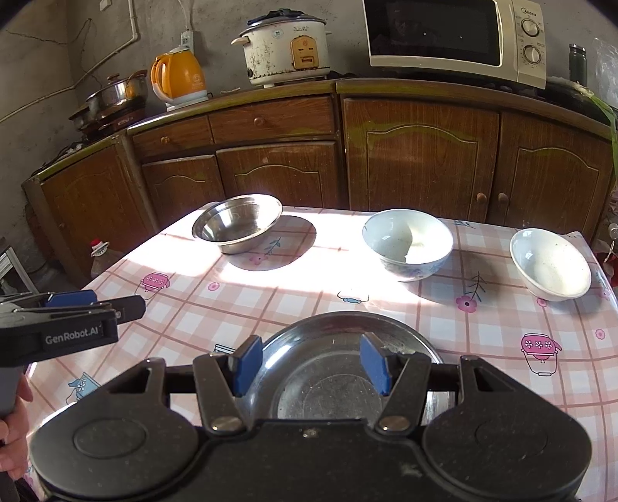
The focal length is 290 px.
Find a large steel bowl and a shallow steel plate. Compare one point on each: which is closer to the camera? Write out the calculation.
Large steel bowl: at (239, 224), depth ≈ 54.6 cm
Shallow steel plate: at (312, 375), depth ≈ 30.0 cm
Compare the depths: 30.0 < 54.6
Closer: shallow steel plate
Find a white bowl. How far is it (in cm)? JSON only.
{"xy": [410, 243], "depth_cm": 42.7}
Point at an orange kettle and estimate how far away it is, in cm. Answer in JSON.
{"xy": [177, 75], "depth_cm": 75.2}
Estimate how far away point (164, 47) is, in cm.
96.6
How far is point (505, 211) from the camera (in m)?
0.598
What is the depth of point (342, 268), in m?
0.432
